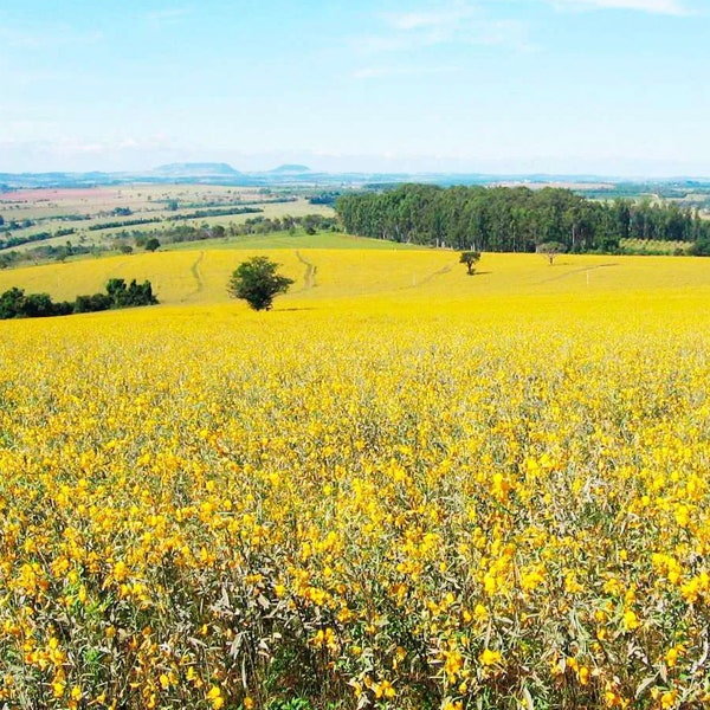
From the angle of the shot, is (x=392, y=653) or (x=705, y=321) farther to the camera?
(x=705, y=321)

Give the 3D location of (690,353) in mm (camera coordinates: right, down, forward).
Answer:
(7956, -42, 16172)

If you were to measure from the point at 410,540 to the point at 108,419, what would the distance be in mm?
7060

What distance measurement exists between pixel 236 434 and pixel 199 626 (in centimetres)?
421

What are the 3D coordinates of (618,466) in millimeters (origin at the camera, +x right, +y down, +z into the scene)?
(2419, 1027, 6266)

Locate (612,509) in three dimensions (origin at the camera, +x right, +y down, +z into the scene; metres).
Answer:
(2.12, 1.27, 5.61)

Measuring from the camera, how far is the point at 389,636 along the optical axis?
4590 mm

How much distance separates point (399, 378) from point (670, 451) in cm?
760

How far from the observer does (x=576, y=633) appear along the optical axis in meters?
4.16

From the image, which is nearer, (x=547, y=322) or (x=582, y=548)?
(x=582, y=548)

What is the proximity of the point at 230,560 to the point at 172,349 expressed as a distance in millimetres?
17408

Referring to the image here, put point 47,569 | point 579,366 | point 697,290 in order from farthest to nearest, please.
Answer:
1. point 697,290
2. point 579,366
3. point 47,569

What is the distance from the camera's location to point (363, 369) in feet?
49.7

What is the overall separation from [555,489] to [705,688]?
2.05 meters

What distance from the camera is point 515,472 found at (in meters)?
8.02

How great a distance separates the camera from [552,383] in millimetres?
12883

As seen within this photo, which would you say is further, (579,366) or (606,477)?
(579,366)

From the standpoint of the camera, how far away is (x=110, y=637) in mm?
4328

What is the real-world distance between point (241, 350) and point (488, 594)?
1676 centimetres

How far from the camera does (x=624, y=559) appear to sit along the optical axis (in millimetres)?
4824

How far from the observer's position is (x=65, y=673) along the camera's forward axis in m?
4.22

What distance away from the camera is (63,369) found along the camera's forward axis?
58.3 ft

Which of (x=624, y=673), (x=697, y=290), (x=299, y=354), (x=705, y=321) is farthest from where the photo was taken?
(x=697, y=290)
